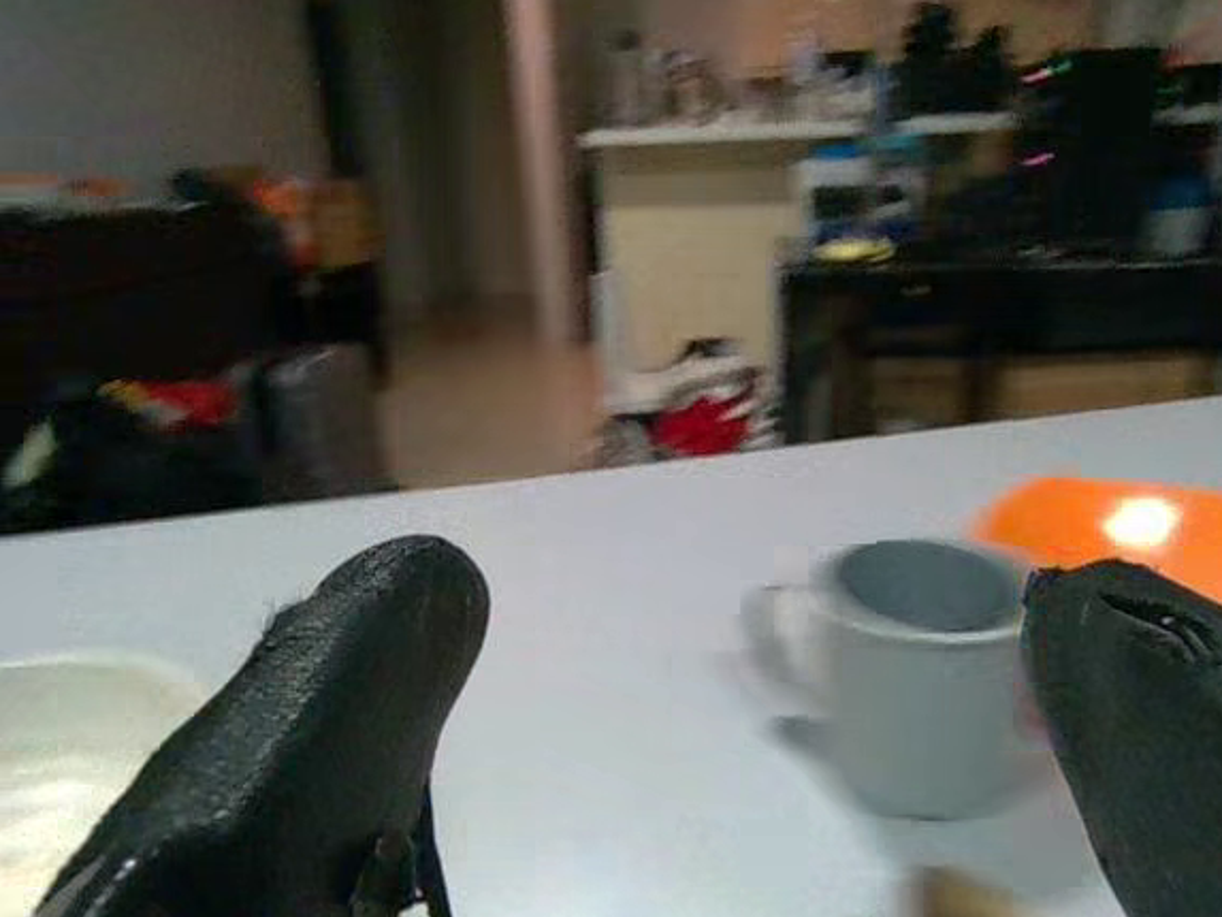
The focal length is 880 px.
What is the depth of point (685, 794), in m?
0.339
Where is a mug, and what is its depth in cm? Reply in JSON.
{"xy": [918, 672], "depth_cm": 29.1}
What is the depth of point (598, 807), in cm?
33.4
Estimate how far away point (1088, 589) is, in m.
0.088
